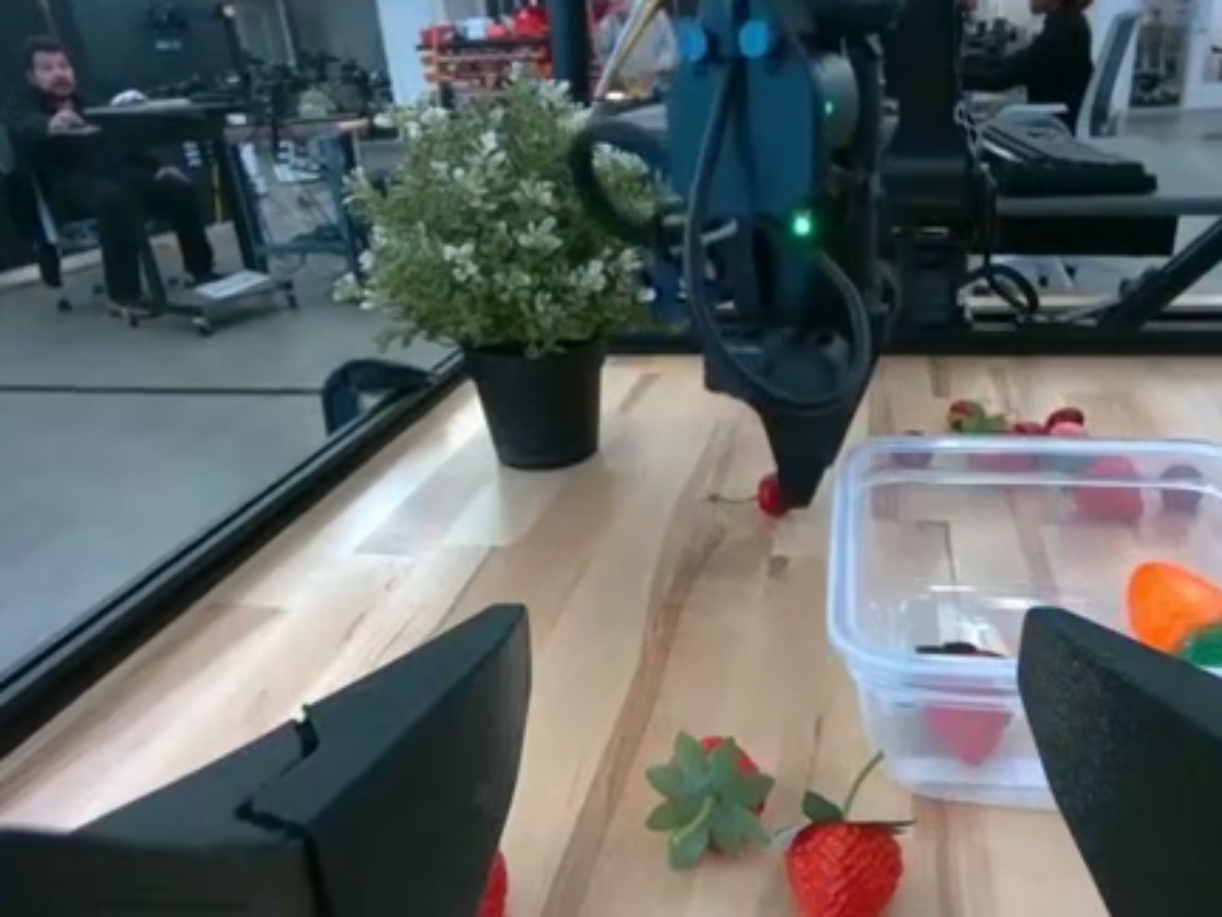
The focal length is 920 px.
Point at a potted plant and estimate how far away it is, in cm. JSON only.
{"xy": [496, 273], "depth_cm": 47.0}
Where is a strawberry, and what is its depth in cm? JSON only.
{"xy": [708, 785], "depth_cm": 28.5}
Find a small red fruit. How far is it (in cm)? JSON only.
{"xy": [1113, 505], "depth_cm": 39.6}
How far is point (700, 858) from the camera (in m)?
0.287
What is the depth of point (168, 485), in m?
2.278
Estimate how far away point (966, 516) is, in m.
0.416
